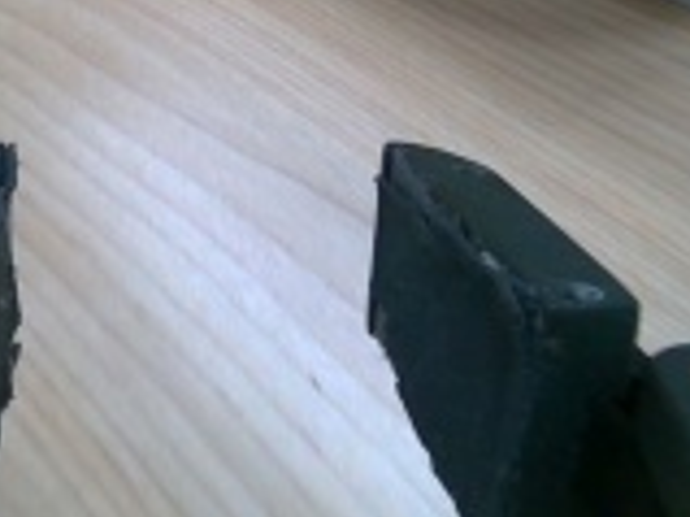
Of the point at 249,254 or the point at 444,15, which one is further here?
the point at 444,15

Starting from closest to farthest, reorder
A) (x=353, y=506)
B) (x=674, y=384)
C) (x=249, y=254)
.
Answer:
(x=674, y=384)
(x=353, y=506)
(x=249, y=254)

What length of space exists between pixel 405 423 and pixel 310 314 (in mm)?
27

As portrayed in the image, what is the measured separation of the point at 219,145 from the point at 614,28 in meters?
0.090

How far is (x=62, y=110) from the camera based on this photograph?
217mm

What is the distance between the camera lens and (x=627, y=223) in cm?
20.1

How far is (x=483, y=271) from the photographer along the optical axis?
8.3 centimetres

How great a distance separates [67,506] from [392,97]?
0.111m

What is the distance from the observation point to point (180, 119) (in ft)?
0.703

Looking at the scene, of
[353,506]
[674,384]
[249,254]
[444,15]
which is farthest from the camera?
[444,15]

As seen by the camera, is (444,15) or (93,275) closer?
(93,275)

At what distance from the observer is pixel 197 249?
0.200 meters

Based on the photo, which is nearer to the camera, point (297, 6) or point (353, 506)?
point (353, 506)

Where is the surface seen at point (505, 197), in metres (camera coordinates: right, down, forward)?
(0.014, -0.006, 0.094)

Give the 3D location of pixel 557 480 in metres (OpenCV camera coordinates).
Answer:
(0.016, 0.017, 0.082)

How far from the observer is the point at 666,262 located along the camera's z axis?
0.648ft

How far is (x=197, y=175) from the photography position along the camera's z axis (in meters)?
0.208

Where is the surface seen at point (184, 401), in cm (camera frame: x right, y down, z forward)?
(-3.2, 2.8, 18.6)

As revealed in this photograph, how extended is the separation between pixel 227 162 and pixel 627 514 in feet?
0.471

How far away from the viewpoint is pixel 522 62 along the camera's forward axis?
0.715 ft

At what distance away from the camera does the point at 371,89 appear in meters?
0.216

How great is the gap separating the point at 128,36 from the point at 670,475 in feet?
0.602

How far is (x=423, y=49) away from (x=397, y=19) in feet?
0.035
